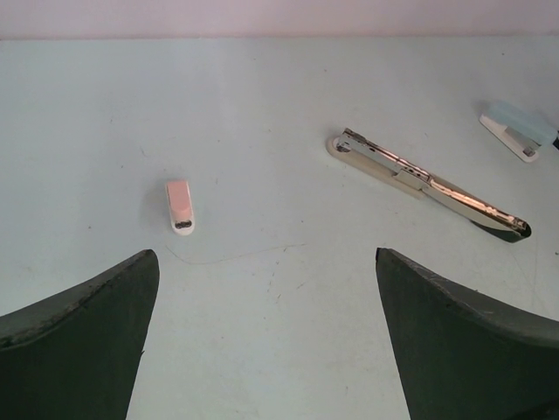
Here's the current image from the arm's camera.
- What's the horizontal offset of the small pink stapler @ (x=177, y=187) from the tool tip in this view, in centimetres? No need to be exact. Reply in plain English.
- The left-right offset of the small pink stapler @ (x=177, y=187) with respect to the end effector is 11 cm left.
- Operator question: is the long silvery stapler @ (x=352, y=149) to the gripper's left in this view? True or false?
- False.
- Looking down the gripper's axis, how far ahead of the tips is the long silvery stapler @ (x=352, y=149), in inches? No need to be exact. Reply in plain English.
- Moving straight along its axis, the tool tip reaches the level of the long silvery stapler @ (x=352, y=149) after 12 in.
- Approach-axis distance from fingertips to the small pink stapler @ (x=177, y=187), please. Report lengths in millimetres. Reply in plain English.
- The fingertips would draw even with the small pink stapler @ (x=177, y=187) after a forward move of 219 mm.
